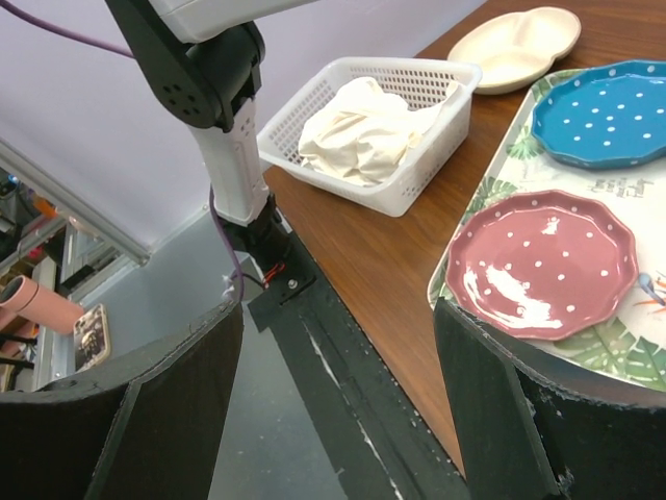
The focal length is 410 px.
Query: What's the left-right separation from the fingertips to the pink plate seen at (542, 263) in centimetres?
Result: 23.0 to the right
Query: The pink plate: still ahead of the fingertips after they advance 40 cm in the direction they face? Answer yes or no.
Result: No
